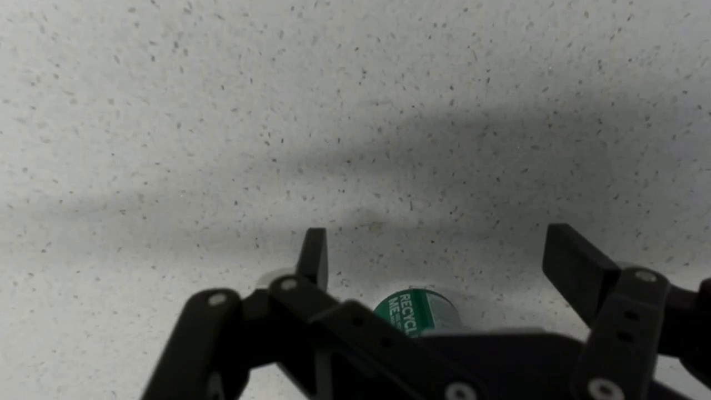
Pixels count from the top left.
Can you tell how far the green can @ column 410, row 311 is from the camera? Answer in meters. 0.218 m.
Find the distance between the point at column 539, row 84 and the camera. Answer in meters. 0.202 m.
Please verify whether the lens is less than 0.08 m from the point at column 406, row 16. No.
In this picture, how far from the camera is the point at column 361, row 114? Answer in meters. 0.207 m.
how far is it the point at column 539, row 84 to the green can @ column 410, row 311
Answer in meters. 0.133 m.
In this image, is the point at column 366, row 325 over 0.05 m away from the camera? Yes.
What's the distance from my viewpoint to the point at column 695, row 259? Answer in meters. 0.244 m.
